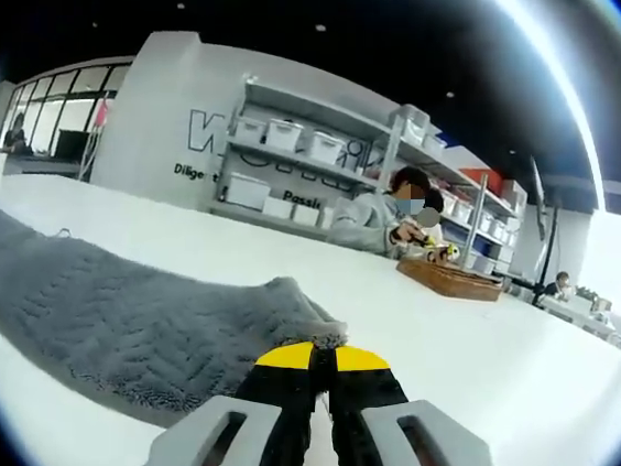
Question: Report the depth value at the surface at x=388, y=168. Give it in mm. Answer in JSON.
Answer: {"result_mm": 2030}

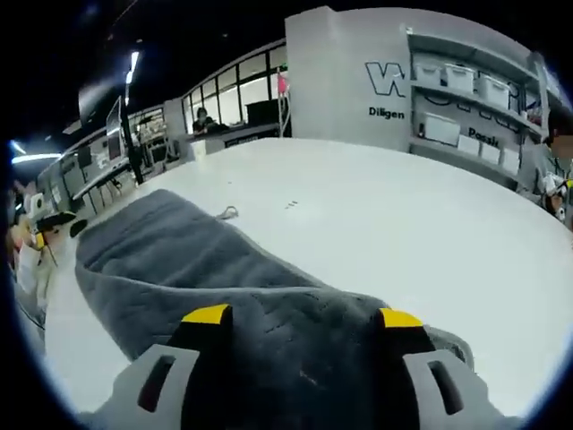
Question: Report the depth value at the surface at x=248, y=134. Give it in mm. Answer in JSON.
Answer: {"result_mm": 2239}

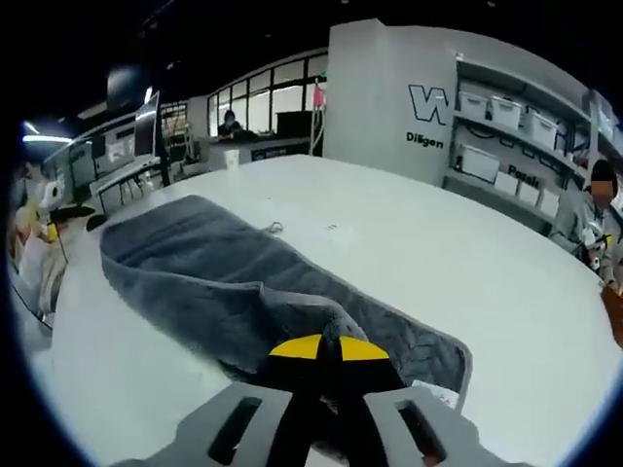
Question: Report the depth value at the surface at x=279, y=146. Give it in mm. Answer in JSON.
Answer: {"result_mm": 2343}

